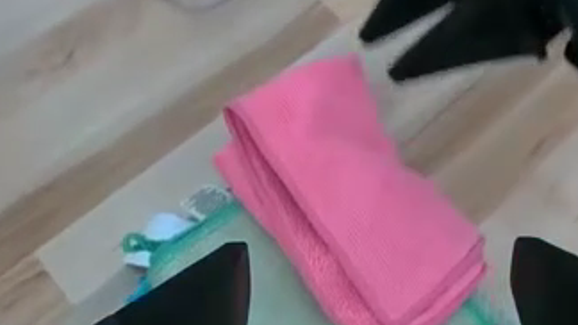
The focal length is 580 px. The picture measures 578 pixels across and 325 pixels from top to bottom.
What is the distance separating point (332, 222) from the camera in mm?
291

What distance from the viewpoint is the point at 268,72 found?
0.421 m

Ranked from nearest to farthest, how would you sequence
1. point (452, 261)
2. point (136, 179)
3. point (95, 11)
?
point (452, 261) < point (136, 179) < point (95, 11)

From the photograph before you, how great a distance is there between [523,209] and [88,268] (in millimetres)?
290

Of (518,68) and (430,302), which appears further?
(518,68)

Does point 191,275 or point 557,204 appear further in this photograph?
point 557,204

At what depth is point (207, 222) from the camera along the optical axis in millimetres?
373

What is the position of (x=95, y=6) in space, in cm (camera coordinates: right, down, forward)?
(-14.1, -11.4, 43.2)

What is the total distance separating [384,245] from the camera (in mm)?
292

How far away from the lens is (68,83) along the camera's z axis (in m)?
0.408

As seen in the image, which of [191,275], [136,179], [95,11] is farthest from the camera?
[95,11]

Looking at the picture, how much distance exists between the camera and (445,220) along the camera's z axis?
0.995 feet

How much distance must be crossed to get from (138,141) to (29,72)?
9.3 centimetres

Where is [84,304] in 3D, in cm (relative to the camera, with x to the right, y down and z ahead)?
(-12.2, 8.5, 35.4)

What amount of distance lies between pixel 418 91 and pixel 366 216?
0.161 metres

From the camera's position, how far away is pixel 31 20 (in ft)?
1.390

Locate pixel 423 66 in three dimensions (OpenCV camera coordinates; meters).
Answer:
(0.071, -0.050, 0.301)

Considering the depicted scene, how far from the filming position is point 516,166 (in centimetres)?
40.5

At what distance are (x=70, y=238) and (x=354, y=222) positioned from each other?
18.6 centimetres

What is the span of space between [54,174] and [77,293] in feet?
0.263

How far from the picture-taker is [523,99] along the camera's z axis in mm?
427

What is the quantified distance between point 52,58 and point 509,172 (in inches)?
13.08

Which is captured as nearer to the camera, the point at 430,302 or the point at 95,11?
the point at 430,302
